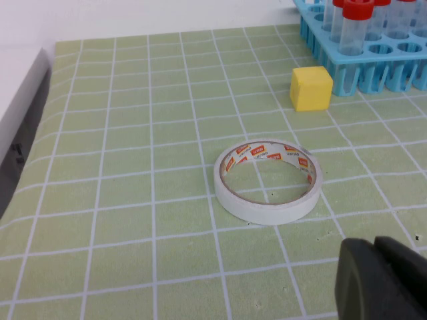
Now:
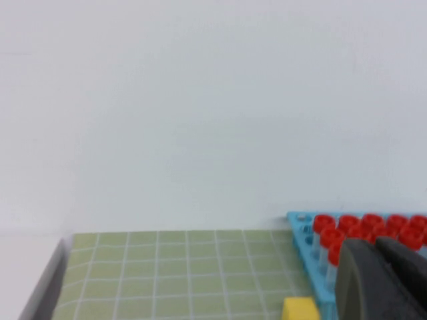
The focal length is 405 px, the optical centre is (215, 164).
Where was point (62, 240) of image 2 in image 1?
[42, 50]
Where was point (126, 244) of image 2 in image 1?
[114, 48]
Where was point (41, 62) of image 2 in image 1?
out of view
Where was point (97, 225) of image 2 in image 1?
[78, 30]
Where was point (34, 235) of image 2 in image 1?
[11, 47]
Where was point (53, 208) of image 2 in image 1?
[25, 11]
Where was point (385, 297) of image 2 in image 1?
on the gripper
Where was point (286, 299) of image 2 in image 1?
[295, 69]
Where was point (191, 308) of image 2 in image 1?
[191, 94]
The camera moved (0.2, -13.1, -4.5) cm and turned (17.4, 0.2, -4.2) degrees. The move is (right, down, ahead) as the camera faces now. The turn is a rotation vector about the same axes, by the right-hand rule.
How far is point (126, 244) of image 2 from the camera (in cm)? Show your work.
Match in image 1: (114, 48)
Lens distortion: small
With the camera's turn undone = (114, 48) rotated by (-17.4, -0.2, 4.2) degrees = (121, 167)
Parallax in y = 167 − 244 = -77 px
Pixels from centre = 167 − 164 = 3 px
Depth = (focal length × move down − pixels from centre × move ahead) ÷ parallax = (405 × (-13.1) − 3 × (-4.5)) ÷ (-77) = (-5305.5 − (-13.5)) ÷ (-77) = -5292 ÷ (-77) = 68.7 cm
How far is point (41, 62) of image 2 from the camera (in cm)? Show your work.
Match in image 1: out of view, so can't triangulate
Depth by eye ≈ 60.2 cm
